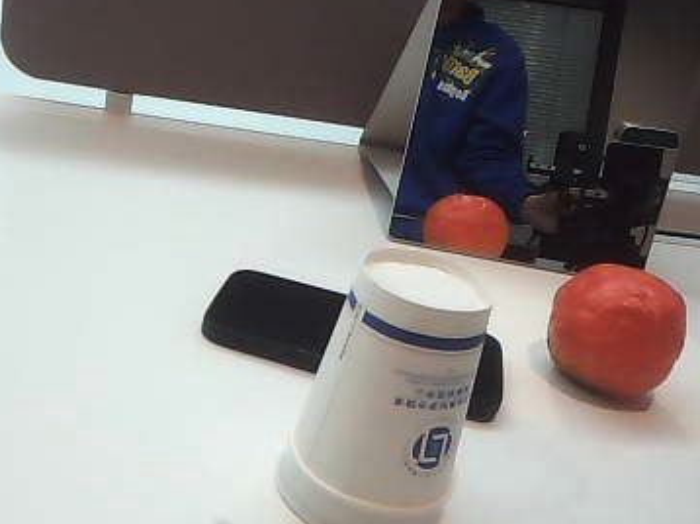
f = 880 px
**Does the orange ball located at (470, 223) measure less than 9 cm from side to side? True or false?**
True.

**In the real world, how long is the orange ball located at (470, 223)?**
6.2 cm.

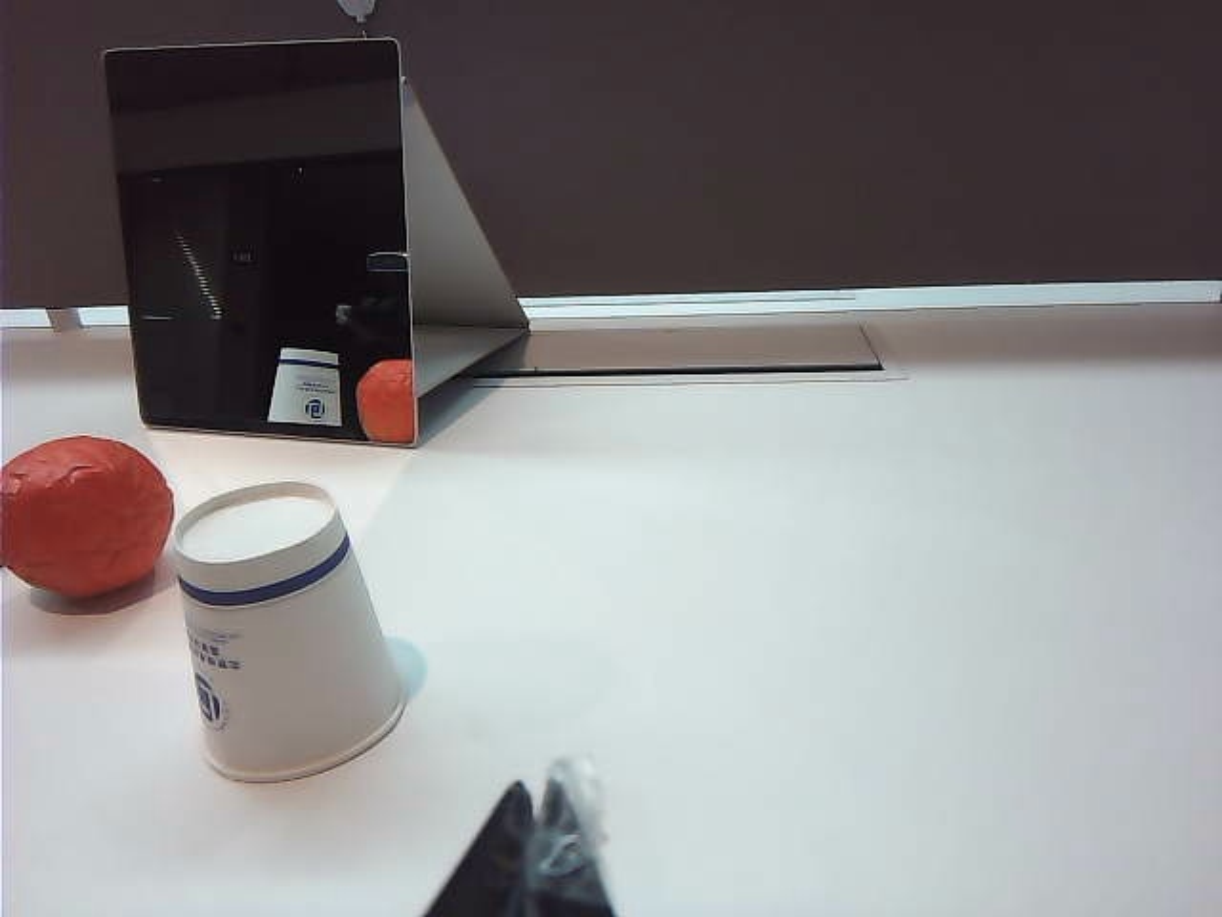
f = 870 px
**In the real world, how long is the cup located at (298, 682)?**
10.4 cm.

